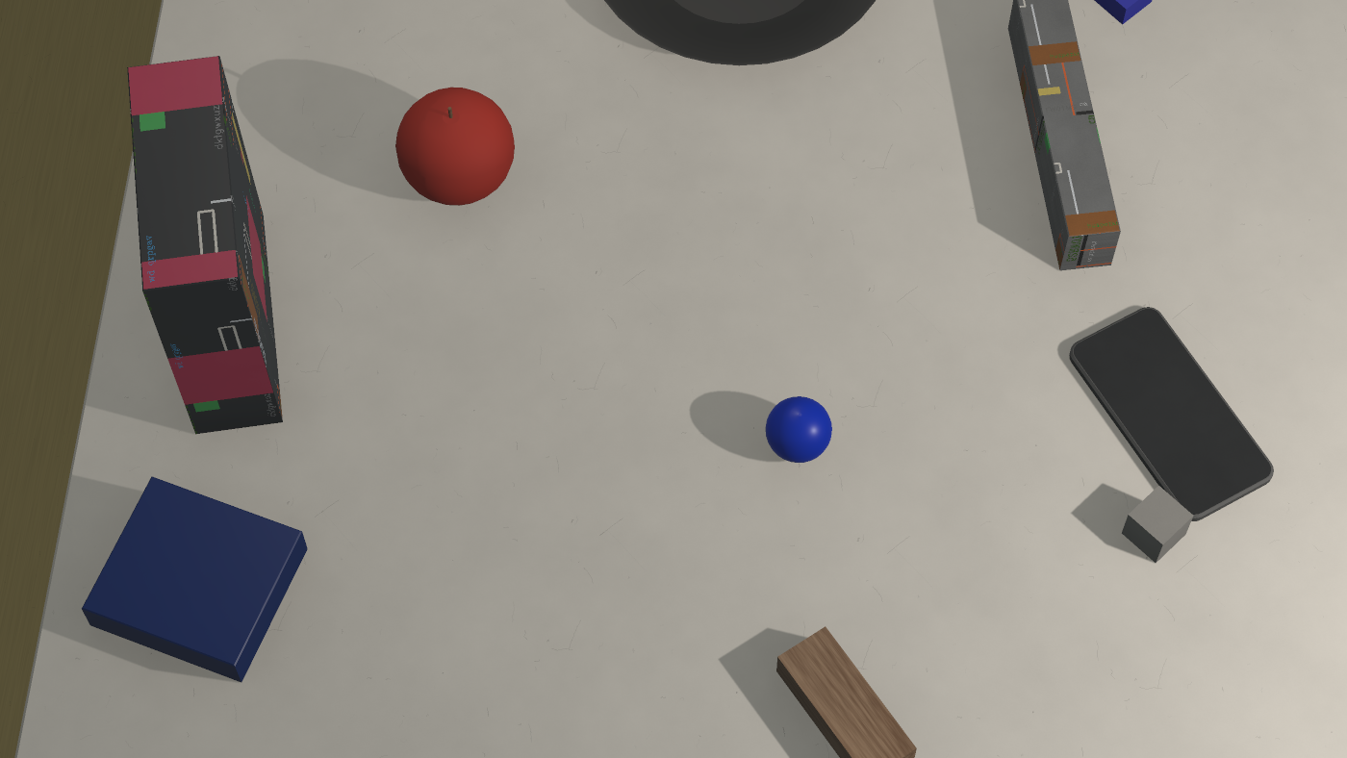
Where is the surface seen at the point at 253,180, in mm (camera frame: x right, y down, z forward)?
(-279, -132, 1770)

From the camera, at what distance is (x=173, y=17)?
1.888 metres

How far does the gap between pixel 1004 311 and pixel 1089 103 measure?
0.505ft

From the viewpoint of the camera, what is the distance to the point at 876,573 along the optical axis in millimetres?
1690

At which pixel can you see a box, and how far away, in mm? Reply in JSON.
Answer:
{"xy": [195, 578], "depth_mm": 1659}

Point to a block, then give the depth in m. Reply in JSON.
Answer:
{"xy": [1156, 524], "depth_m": 1.674}

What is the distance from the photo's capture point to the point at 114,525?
1708 millimetres

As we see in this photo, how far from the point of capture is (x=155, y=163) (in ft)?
5.271

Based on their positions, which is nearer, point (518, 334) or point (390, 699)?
point (390, 699)

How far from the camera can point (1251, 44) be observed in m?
1.874

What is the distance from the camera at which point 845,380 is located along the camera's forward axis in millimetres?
1754

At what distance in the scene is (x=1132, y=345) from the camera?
175.5 centimetres

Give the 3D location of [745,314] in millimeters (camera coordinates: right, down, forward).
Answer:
(48, -43, 1777)

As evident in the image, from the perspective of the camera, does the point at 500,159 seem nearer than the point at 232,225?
No

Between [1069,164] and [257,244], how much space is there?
0.538m

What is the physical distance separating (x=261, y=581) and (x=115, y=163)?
48.72 inches

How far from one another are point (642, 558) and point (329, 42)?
17.85 inches

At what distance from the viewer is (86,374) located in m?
2.683

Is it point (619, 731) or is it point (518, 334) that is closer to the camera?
point (619, 731)
